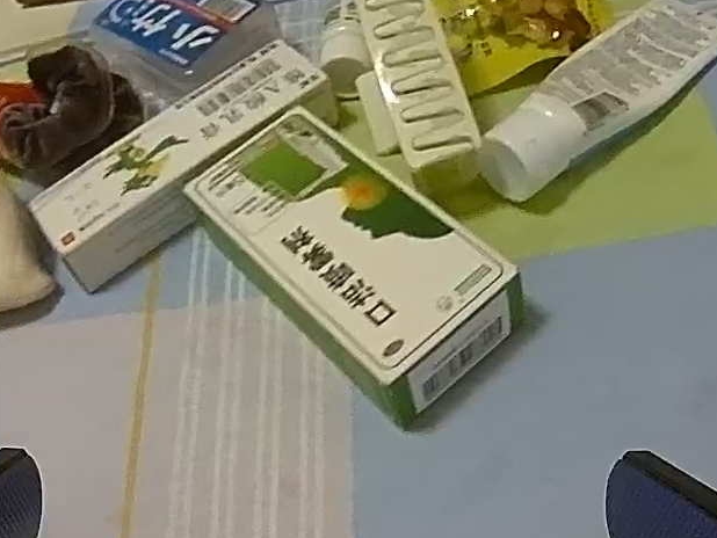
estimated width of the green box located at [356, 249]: 2 in
